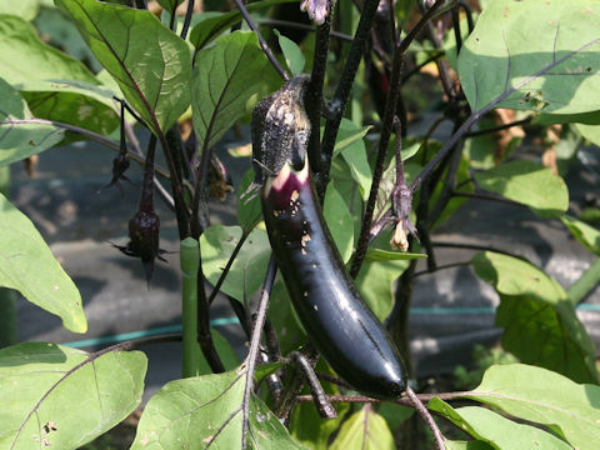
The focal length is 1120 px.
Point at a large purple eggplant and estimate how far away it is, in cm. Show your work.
Pixel: (315, 251)
Edge pixels: (263, 101), (375, 396)
Size in pixels = sqrt((375 - 263)**2 + (396 - 101)**2) = 316 px
True size ~ 18.5 cm
Distance from the camera = focal length * true size / size in pixels = 1120 * 18.5 / 316 = 65.6 cm
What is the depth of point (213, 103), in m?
0.759
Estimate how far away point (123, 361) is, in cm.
76.1
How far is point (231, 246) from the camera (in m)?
0.843
